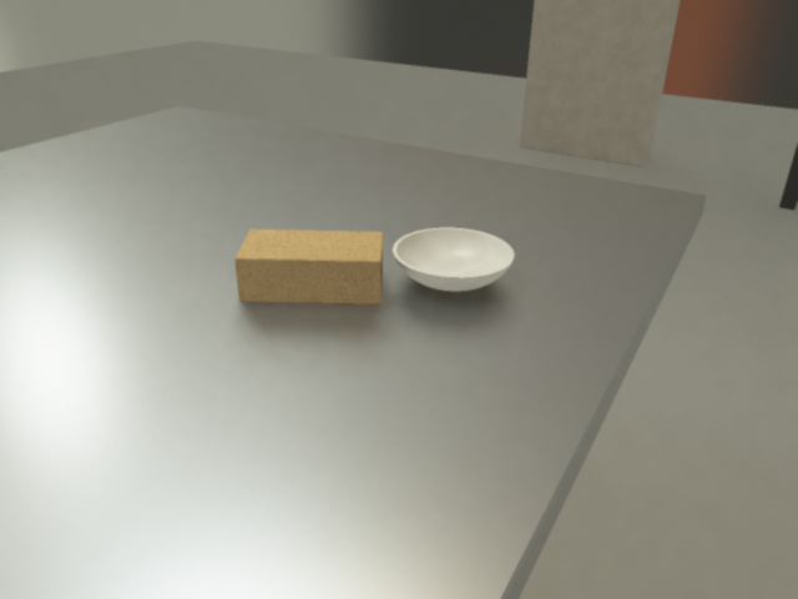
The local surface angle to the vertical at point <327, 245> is 90°.
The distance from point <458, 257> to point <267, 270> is 18 cm.
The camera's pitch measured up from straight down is 62°.
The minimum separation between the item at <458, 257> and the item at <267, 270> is 1 cm.
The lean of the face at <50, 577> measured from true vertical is 90°.
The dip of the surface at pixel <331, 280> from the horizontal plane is 90°.
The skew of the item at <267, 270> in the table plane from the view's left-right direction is 0°.
